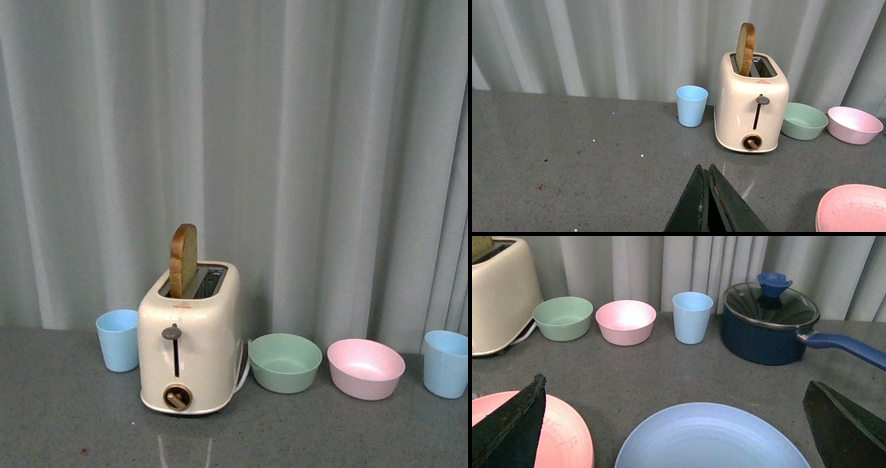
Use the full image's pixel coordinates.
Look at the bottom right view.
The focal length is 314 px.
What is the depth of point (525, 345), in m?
0.591
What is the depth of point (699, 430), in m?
0.413
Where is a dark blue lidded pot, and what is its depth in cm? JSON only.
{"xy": [768, 320], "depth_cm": 51.4}
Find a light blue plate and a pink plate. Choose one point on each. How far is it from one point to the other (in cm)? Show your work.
Light blue plate: pixel (717, 461), depth ≈ 37.9 cm
Pink plate: pixel (564, 445), depth ≈ 38.6 cm
Difference across the image ≈ 18.9 cm
Depth difference = 38.6 - 37.9 = 0.7 cm
Distance = √(difference across the image² + depth difference²) = √(18.9² + 0.7²) = 18.9 cm
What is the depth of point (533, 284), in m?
0.654
